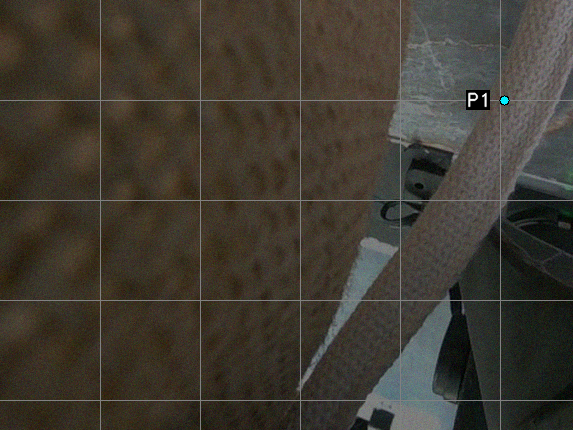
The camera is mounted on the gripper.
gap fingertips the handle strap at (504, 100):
6 cm
